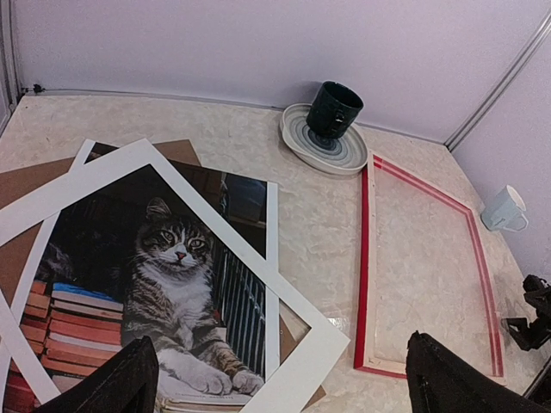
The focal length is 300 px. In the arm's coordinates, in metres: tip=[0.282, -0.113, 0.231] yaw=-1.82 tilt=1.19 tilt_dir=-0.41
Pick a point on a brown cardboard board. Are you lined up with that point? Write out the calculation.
Brown cardboard board: pixel (18, 182)
Spot straight below the gripper: (197, 395)
Offset right in the image ~ -0.281 m
Offset up in the image ~ 0.199 m
Image right, in the arm's axes = (cos(yaw), sin(yaw)) = (cos(-1.82), sin(-1.82)) = (-0.247, -0.969)
Image up, in the arm's axes = (-sin(yaw), cos(yaw)) = (0.969, -0.247)
Move = offset right * image right + offset up * image up = -0.281 * (-0.247, -0.969) + 0.199 * (0.969, -0.247) = (0.262, 0.223) m
Target = tip + move = (0.282, -0.113) + (0.262, 0.223) = (0.544, 0.110) m
Length of the move = sqrt(0.262**2 + 0.223**2) = 0.344 m
Lined up (within 0.02 m)? 0.344 >= 0.02, so no
